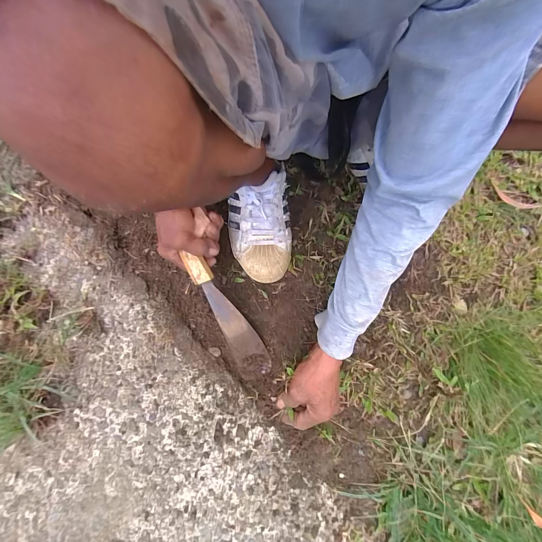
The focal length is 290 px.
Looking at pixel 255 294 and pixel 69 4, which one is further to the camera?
pixel 255 294

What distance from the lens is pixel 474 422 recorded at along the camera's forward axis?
16.69 inches

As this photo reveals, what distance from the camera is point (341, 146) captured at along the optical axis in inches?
15.97

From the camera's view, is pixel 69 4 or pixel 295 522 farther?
pixel 295 522

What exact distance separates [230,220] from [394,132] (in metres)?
0.297

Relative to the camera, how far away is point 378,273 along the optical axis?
1.160 feet

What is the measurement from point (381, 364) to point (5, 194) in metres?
0.755

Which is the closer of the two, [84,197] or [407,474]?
[84,197]

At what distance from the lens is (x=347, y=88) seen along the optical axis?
27.4 centimetres

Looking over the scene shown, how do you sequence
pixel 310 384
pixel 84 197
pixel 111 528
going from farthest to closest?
pixel 111 528
pixel 310 384
pixel 84 197

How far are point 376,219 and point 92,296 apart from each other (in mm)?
483

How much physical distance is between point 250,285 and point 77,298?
12.10 inches

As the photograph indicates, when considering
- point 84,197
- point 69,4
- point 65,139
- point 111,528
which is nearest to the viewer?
point 69,4

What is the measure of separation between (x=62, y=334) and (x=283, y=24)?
0.542 metres

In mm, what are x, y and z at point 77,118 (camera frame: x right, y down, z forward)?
(-73, -58, 109)

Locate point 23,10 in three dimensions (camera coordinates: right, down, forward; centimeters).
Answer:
(-7.8, -8.3, 9.2)

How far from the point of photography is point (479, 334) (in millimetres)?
459

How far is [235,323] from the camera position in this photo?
0.464 metres

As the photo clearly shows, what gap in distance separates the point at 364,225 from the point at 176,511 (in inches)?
19.70

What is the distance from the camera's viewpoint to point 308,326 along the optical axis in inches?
19.43

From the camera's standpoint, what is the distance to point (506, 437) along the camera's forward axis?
15.95 inches

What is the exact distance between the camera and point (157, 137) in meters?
0.122

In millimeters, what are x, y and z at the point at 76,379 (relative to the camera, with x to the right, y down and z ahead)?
(-321, 179, 479)
